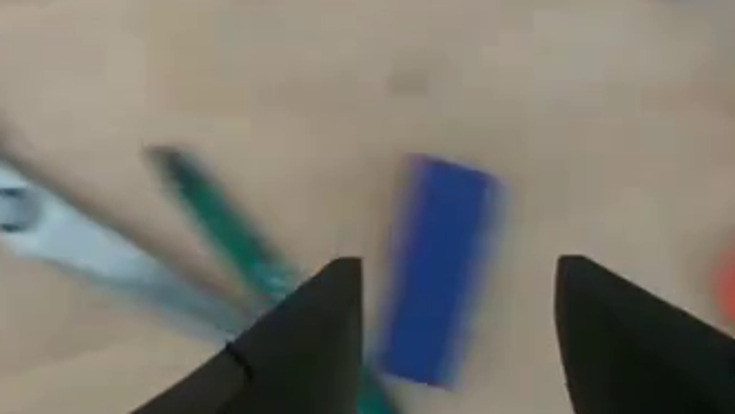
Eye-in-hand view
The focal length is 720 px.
### How far does the camera sit from point (612, 348) (cm)? Use a full sentence.
The depth at point (612, 348) is 8.4 centimeters.

### In this picture, how far from the camera is the blue eraser at (437, 271) (cm)? Use a full sentence.
The distance between the camera and the blue eraser at (437, 271) comes out to 16.3 centimeters.

### Say how far point (461, 202) is from the blue eraser at (437, 271). Answer in cm. Use a full sentence.
The distance from point (461, 202) to the blue eraser at (437, 271) is 1.6 centimeters.

### Let me know the depth of point (461, 202). Answer in cm. Use a full sentence.
From where the picture was taken, point (461, 202) is about 16.1 centimeters away.

### What is the direct line distance between point (242, 399) and point (304, 49) (cm)? Use a full sentence.
The direct distance between point (242, 399) and point (304, 49) works out to 11.4 centimeters.

